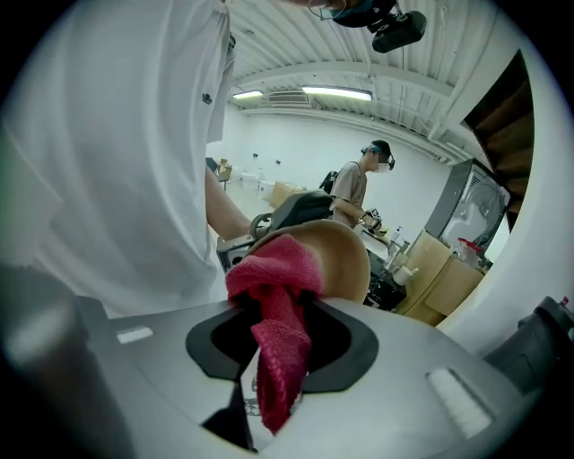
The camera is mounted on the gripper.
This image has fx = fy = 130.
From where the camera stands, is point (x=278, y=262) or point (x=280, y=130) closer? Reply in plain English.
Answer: Point (x=278, y=262) is closest.
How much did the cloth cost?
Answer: The photo doesn't show a price, so I can't tell what the cloth cost.
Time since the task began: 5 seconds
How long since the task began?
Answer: 5 seconds
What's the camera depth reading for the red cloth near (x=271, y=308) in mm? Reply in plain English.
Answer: That's 80 mm.
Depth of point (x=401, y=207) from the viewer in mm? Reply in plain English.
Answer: 2381 mm from the camera.
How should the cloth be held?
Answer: Pinch a fold gently but firmly.
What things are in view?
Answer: There is a reddish-pink cloth, a rounded tan object, a gripper, cardboard boxes, ceiling lights and two people.
